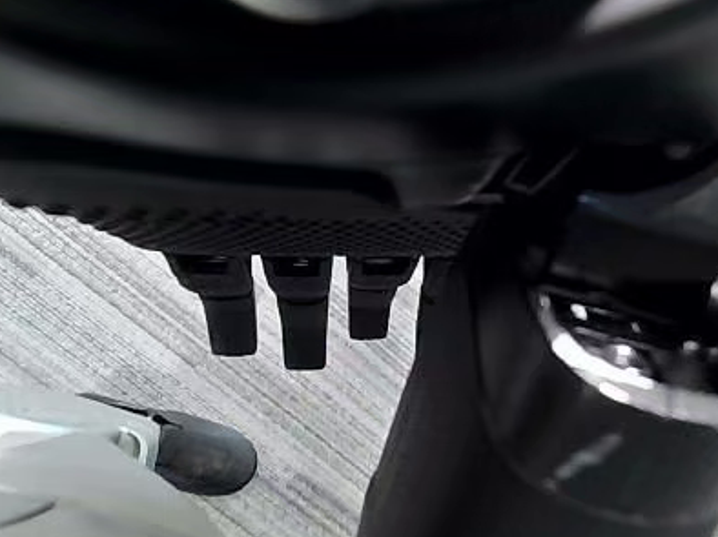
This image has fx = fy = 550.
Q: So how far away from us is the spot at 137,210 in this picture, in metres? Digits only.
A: 0.071
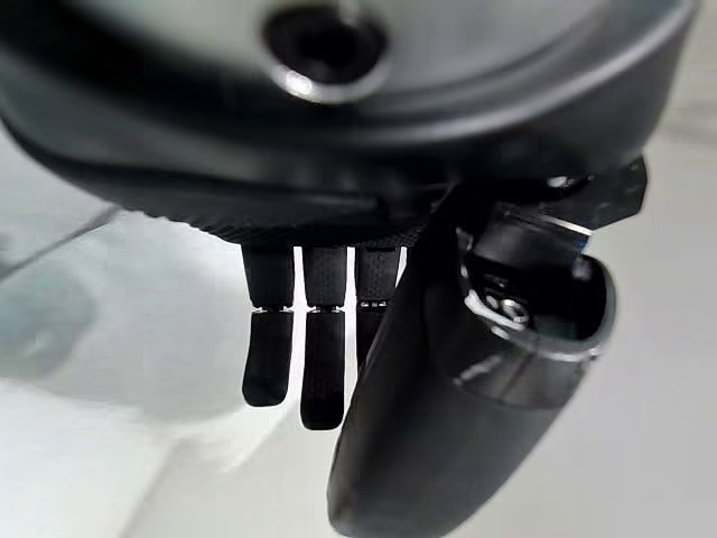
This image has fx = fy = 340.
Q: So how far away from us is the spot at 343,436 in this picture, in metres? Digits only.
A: 0.091
